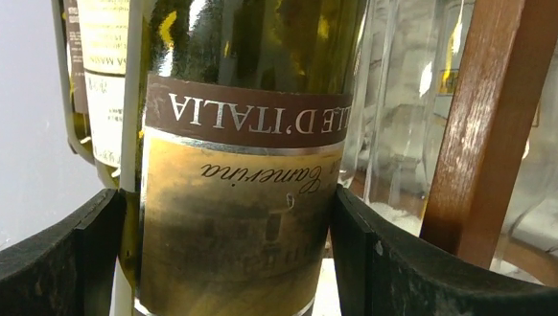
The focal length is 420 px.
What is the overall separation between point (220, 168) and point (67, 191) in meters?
0.713

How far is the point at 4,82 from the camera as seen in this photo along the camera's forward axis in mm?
655

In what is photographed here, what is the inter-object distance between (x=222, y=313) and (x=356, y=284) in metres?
0.038

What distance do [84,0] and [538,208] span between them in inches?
13.14

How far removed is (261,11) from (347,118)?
0.142 feet

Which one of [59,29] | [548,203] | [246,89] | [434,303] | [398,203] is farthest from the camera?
[398,203]

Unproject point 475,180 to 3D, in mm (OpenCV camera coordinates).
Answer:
(49, 6, 108)

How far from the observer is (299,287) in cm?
12.7

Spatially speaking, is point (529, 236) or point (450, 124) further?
point (529, 236)

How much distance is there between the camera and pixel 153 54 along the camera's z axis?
0.102 metres

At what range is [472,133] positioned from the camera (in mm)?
107

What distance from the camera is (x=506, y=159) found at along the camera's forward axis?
0.112 metres

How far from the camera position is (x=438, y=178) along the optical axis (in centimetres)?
11.6

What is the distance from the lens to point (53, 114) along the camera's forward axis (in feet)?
2.299

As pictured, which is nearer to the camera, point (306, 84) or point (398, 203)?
point (306, 84)

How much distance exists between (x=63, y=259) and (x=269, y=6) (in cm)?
7.4

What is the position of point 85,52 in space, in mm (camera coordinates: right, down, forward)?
(-92, -50, 189)

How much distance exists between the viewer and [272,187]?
10.9 centimetres

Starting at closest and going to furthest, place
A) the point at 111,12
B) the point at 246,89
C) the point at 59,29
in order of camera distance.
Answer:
the point at 246,89 < the point at 111,12 < the point at 59,29

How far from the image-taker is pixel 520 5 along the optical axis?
9.6 cm

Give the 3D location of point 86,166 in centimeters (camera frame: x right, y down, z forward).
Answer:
(-35.2, 1.5, 73.5)

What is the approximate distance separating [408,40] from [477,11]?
0.318 meters
